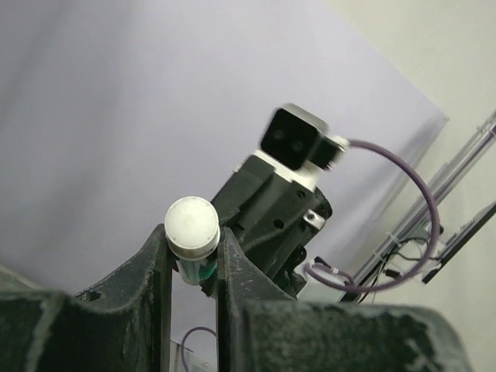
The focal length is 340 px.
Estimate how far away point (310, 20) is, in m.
0.727
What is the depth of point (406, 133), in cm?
83.0
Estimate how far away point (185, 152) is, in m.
0.767
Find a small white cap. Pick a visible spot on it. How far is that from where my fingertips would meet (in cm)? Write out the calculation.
Where the fingertips would meet: at (198, 231), depth ≈ 14.9 cm
Small white cap: at (191, 219), depth ≈ 10.8 cm
Ahead = object depth − fingertip depth = 10.8 − 14.9 = -4.1 cm
Right of the fingertips ≈ 0.0 cm
Down from the fingertips ≈ -0.9 cm
Distance = √(ahead² + right² + down²) = √((-4.1)² + 0.0² + (-0.9)²) = 4.2 cm
